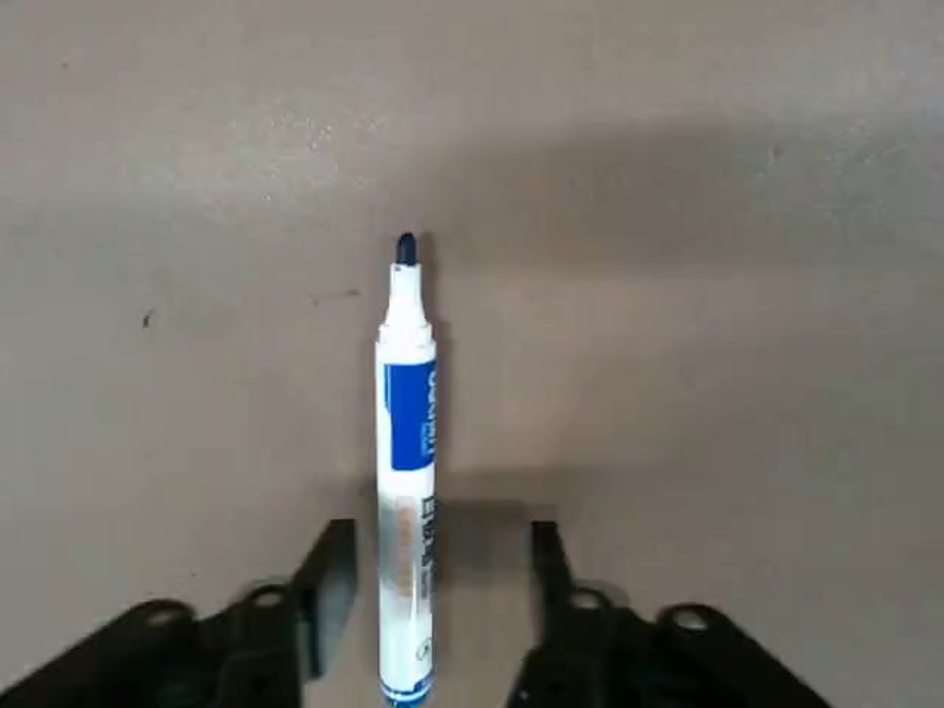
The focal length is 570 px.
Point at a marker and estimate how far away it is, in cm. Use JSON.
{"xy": [409, 474], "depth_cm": 14.3}
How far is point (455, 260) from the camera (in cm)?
14.4
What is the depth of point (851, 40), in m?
0.123
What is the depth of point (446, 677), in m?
0.180
